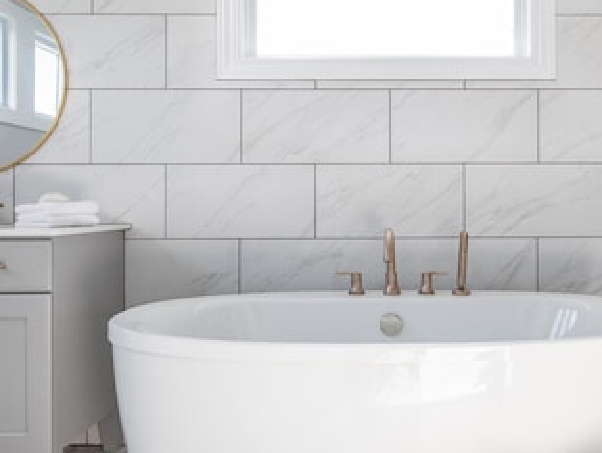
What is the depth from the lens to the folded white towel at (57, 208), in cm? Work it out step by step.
Edge pixels: (16, 207), (99, 207)
Real size across the line of sight ≈ 27.3 cm
Apparent size = 99 - 16 = 83 px
Focal length ≈ 710 px
Distance = focal length × real size / apparent size = 710 × 27.3 / 83 = 233.5 cm
